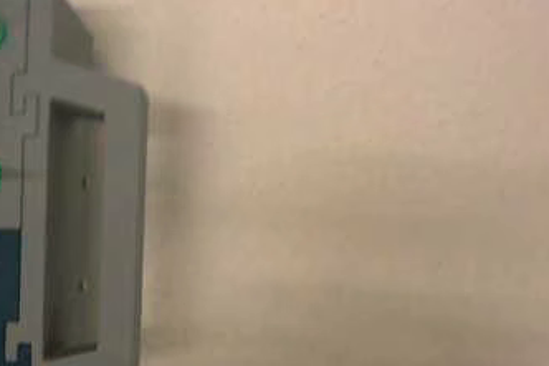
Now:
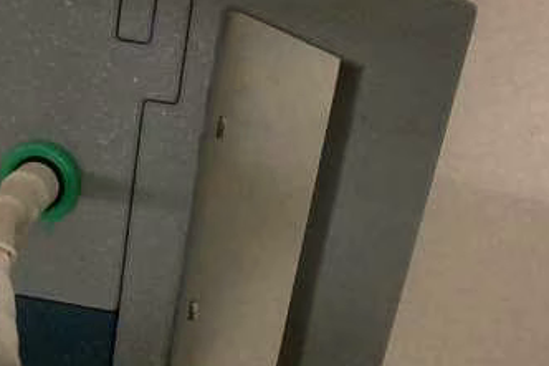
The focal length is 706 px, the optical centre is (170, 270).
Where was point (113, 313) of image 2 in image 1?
[18, 232]
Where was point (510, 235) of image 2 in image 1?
[261, 232]
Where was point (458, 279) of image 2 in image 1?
[239, 260]
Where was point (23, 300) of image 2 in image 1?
out of view
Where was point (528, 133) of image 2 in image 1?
[257, 175]
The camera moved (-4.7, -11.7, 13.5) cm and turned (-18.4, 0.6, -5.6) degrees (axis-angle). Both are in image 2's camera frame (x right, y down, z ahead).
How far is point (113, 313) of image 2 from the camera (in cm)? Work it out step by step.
Match in image 1: (18, 232)
Lens distortion: small
Corrected for the turn = (18, 232) rotated by (18.4, -0.6, 5.6) degrees = (15, -25)
Disparity in y = -25 - 313 = -338 px
Pixels from centre = -25 - 270 = -295 px
Depth = (focal length * move down - pixels from centre * move ahead) / disparity = (706 * (-11.7) - (-295) * 13.5) / (-338) = (-8260.2 - (-3982.5)) / (-338) = -4277.7 / (-338) = 12.7 cm
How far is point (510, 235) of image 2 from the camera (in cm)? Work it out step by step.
Match in image 1: (261, 232)
Lens distortion: small
Corrected for the turn = (261, 232) rotated by (18.4, -0.6, 5.6) degrees = (275, 3)
Disparity in x = 275 - 510 = -235 px
Pixels from centre = 275 - 170 = 105 px
Depth = (focal length * move right - pixels from centre * move ahead) / disparity = (706 * (-4.7) - 105 * 13.5) / (-235) = (-3318.2 - 1417.5) / (-235) = -4735.7 / (-235) = 20.2 cm
